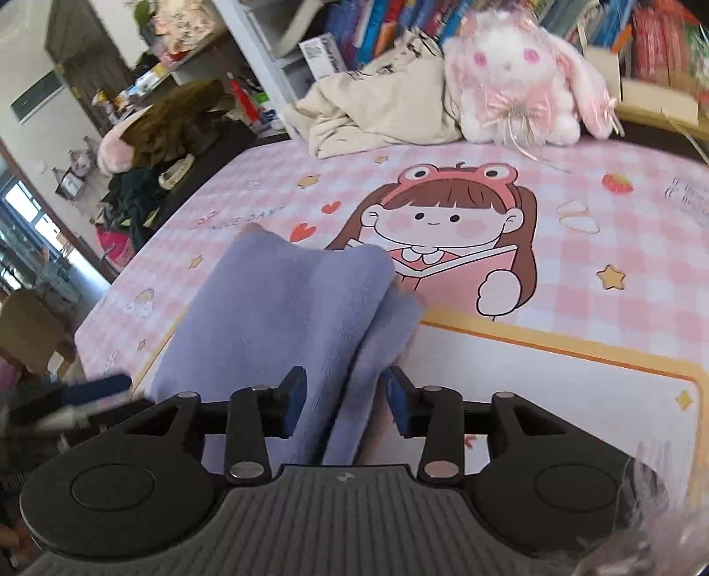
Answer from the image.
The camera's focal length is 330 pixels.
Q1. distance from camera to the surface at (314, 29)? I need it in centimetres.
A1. 47.2

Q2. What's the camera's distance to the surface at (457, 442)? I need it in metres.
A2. 0.066

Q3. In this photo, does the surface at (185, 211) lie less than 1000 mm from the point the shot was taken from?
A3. Yes

